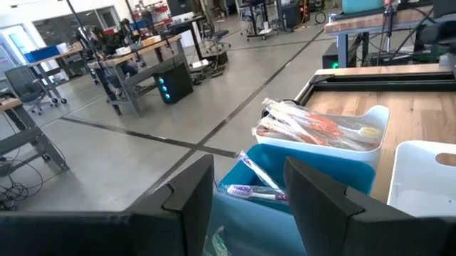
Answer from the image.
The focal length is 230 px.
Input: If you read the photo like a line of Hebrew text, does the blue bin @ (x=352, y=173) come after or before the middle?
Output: before
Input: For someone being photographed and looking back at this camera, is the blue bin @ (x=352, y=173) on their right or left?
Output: left
